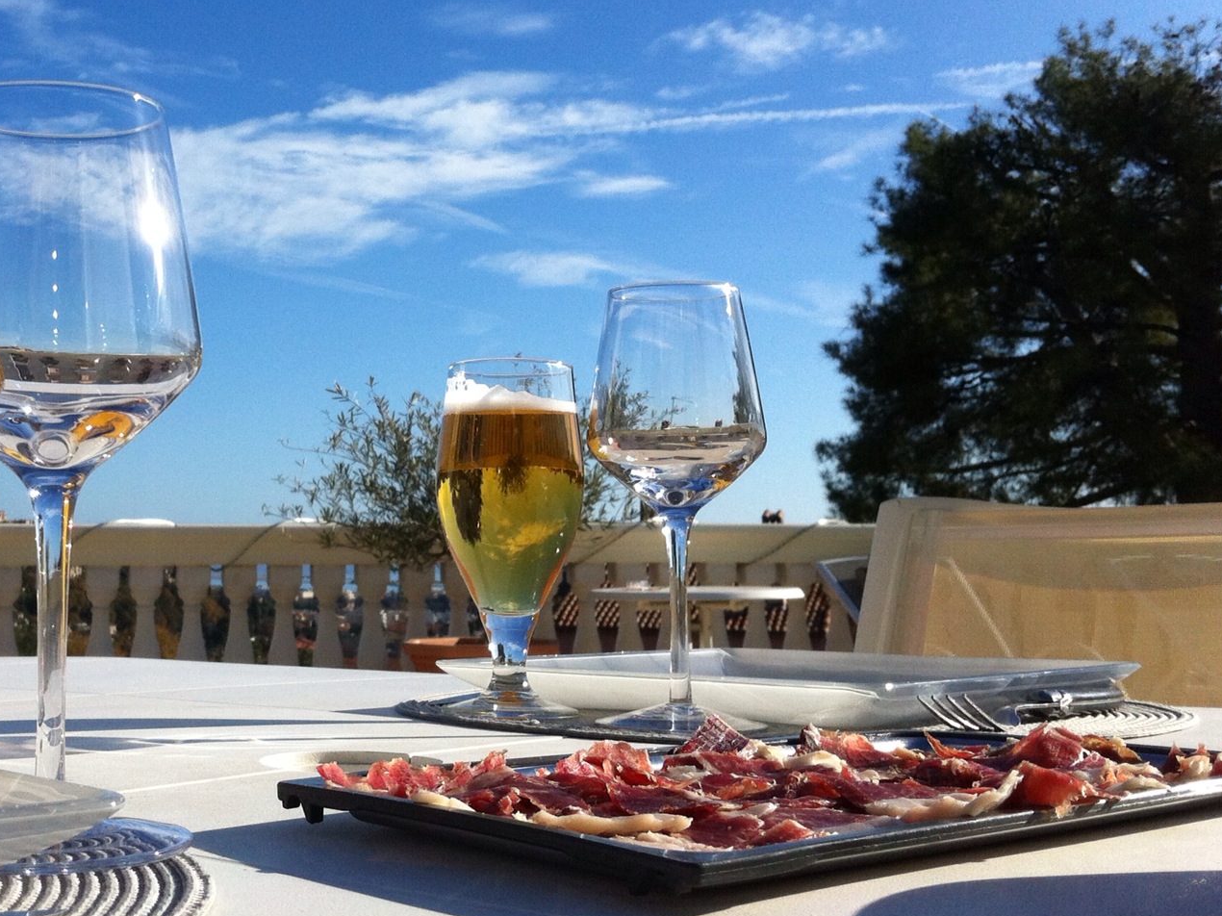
the stemmed wine glass seen at (51, 303) further than 30 cm from cam Answer: Yep
I'd like the distance from the camera to point (697, 351). A rough figure will do. Answer: 98 cm
how far away is point (697, 351) from the stemmed wine glass seen at (51, 303)
A rough figure will do. Answer: 40 cm
Measure the straight-line distance from point (1, 143) to point (18, 330). A rough figure will do. Answer: 6 cm
Please tell me the depth of point (1, 143) as seen from the camera. A rough figure will do. Answer: 69 cm
